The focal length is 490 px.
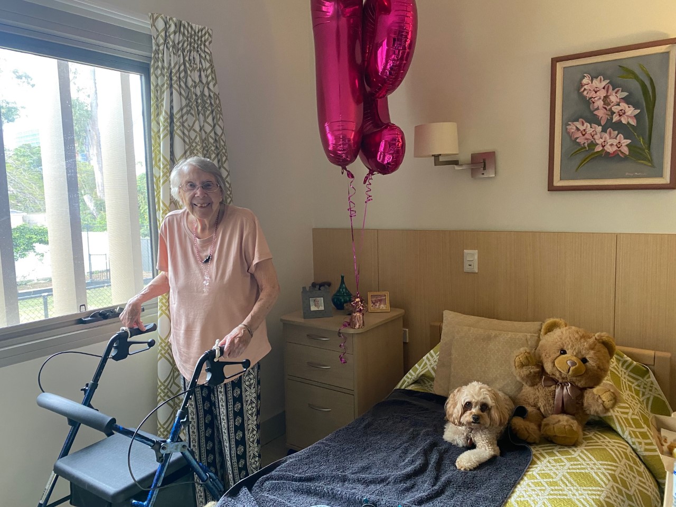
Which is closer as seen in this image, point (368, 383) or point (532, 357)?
point (532, 357)

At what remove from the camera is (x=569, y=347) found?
187 cm

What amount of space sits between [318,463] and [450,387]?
78cm

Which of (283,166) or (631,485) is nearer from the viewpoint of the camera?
(631,485)

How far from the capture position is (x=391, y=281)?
9.45 feet

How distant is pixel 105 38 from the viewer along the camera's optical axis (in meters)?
2.11

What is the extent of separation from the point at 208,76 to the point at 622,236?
2062mm

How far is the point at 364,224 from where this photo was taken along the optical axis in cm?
296

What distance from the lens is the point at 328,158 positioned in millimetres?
2275

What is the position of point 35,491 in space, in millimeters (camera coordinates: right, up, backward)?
(-1188, -937, -1932)

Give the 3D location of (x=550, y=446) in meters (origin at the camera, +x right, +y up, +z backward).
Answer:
(0.78, -0.70, -1.80)

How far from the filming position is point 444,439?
1873mm

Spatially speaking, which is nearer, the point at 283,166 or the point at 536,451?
the point at 536,451

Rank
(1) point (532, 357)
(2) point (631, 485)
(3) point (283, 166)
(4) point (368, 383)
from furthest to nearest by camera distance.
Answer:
(3) point (283, 166), (4) point (368, 383), (1) point (532, 357), (2) point (631, 485)

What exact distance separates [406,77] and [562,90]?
0.84 metres

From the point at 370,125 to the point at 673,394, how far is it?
1.76 m

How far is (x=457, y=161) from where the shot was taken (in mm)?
2529

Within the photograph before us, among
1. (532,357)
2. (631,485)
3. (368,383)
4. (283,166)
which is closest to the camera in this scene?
(631,485)

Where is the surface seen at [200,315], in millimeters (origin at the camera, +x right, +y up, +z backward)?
(-525, -238, -1884)

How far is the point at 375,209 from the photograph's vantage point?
2.92 metres

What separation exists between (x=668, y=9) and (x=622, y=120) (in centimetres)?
46

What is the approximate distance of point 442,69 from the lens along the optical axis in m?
2.61

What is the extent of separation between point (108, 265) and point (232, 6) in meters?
1.52
